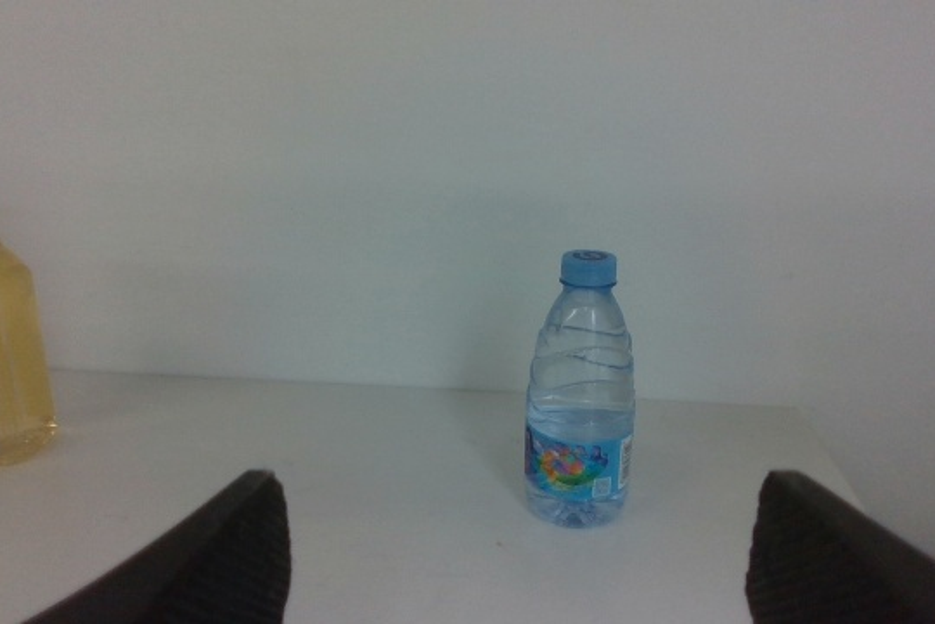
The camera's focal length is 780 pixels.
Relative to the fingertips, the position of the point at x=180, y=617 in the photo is lower.
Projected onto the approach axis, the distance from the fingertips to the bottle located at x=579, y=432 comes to 30.8 centimeters.
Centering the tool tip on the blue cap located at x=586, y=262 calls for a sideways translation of 4.9 centimeters right.
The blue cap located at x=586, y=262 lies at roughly 43.9 centimeters from the camera.
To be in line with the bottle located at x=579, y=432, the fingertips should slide 4.8 centimeters right.
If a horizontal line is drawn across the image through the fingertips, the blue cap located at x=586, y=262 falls above it.
